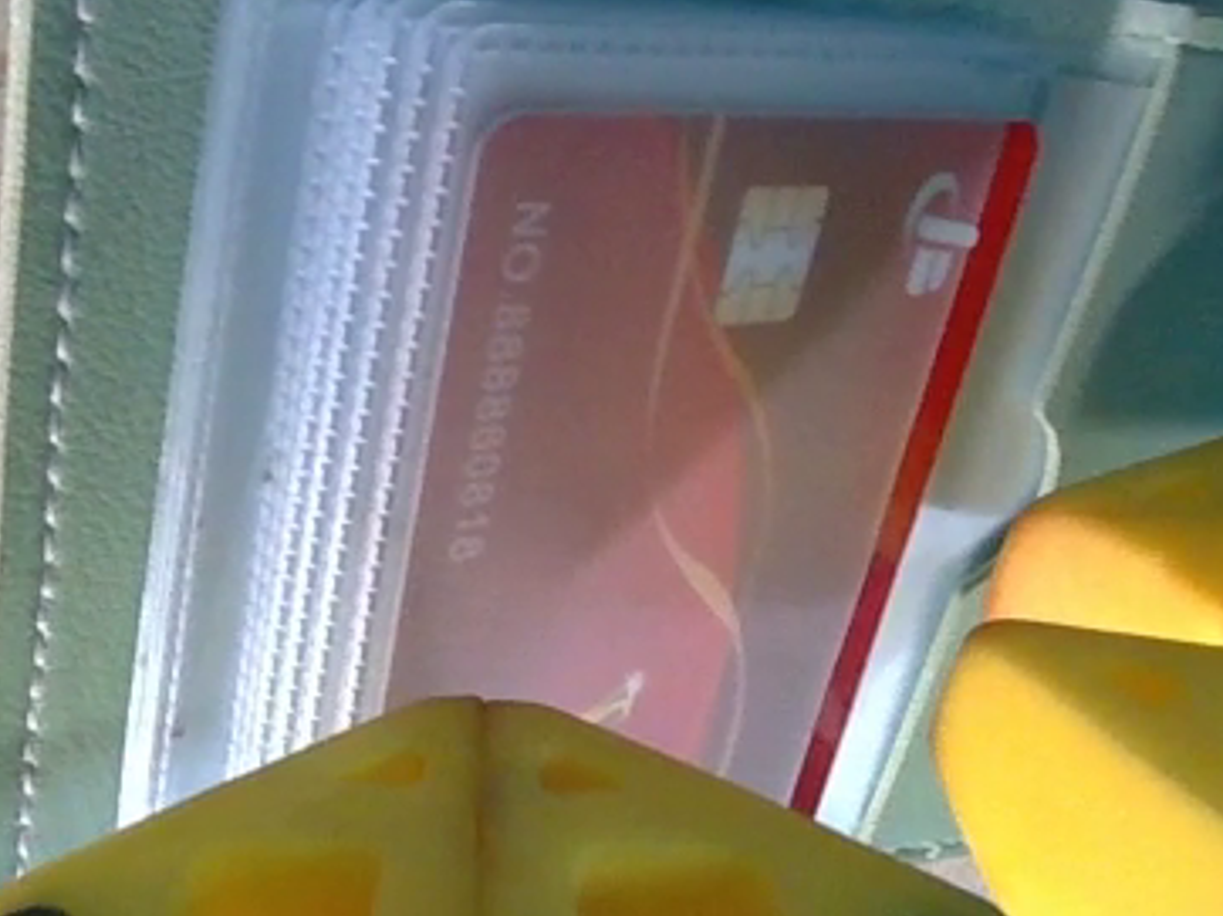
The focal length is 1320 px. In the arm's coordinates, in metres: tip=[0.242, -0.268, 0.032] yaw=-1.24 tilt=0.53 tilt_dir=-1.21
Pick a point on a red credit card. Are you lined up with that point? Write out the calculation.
Red credit card: pixel (714, 319)
Where the gripper would land: (351, 601)
Gap right in the image ≈ 0.023 m
Gap up in the image ≈ 0.028 m
Image right, in the arm's axes = (cos(yaw), sin(yaw)) = (cos(-1.24), sin(-1.24)) = (0.325, -0.946)
Image up, in the arm's axes = (-sin(yaw), cos(yaw)) = (0.946, 0.325)
Move = gap right × image right + gap up × image up = 0.023 × (0.325, -0.946) + 0.028 × (0.946, 0.325) = (0.034, -0.013) m
Target = tip + move = (0.242, -0.268) + (0.034, -0.013) = (0.276, -0.281) m
Distance to move = √(0.034² + (-0.013)²) = 0.036 m
Lined up (within 0.02 m)? 0.036 ≥ 0.02, so no
